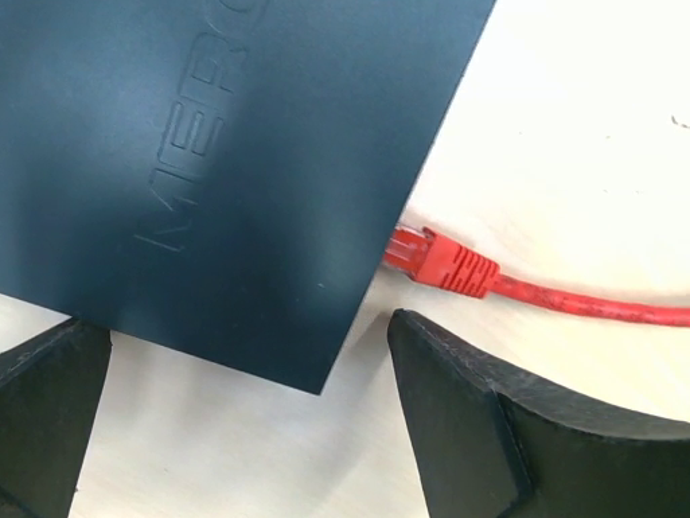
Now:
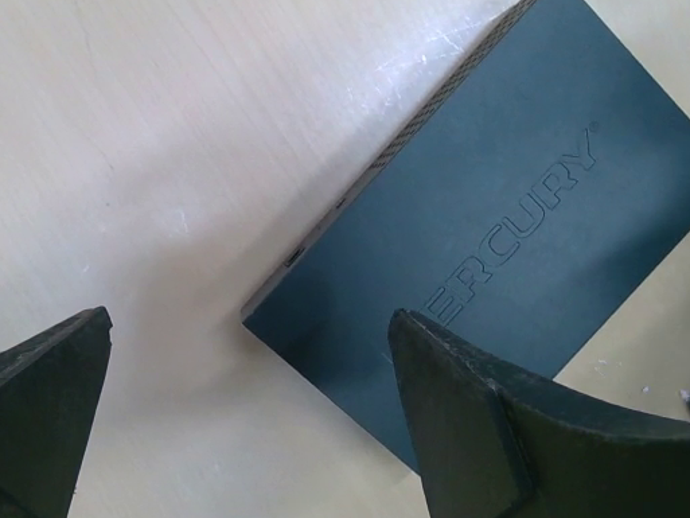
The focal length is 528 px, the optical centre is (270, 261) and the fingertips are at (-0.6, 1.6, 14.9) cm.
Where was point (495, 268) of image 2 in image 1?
[247, 39]
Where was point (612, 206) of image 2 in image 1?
out of view
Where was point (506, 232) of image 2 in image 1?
out of view
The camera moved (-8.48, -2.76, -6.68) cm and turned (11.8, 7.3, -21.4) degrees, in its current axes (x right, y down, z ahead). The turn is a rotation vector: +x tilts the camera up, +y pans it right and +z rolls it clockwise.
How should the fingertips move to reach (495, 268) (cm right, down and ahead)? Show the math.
Match in image 1: (247, 39)
Lens distortion: small
Without the rotation = (247, 39) rotated by (-11.8, -7.3, 21.4) degrees = (243, 150)
Parallax in x = 243 − 495 = -252 px
Pixels from centre = 243 − 270 = -27 px
Depth = (focal length × move right − pixels from centre × move ahead) / parallax = (528 × (-8.48) − (-27) × (-6.68)) / (-252) = (-4477.44 − 180.36) / (-252) = -4657.8 / (-252) = 18.5 cm
Right of the camera = (x − centre x) × depth / focal length = (495 − 270) × 18.5 / 528 = 7.9 cm
Down from the camera = (y − centre y) × depth / focal length = (268 − 261) × 18.5 / 528 = 0.2 cm
From the fingertips = (right, down, depth) − fingertips = (7.9, 0.2, 18.5) − (-0.6, 1.6, 14.9) = (8.5, -1.4, 3.6) cm
Between the fingers? no
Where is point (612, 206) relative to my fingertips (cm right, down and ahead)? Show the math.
Match in image 1: out of view, so can't triangulate
Depth by eye ≈ 18.7 cm
Right of the camera ≈ 12.3 cm
Down from the camera ≈ -2.0 cm
From the fingertips = (right, down, depth) − fingertips = (12.3, -2.0, 18.7) − (-0.6, 1.6, 14.9) = (12.9, -3.6, 3.8) cm
Between the fingers? no
